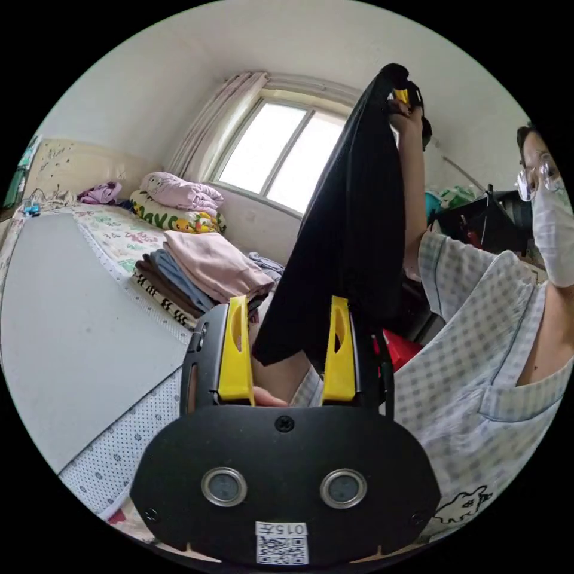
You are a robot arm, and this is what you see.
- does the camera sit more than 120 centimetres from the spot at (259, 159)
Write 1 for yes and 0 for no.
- 1
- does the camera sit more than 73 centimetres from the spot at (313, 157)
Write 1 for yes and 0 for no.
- 1
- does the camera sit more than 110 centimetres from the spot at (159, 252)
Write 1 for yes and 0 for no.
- 0
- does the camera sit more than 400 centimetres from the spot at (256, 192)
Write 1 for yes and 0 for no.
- 0
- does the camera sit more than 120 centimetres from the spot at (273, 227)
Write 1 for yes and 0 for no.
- 1
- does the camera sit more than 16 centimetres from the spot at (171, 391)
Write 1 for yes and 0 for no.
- 1
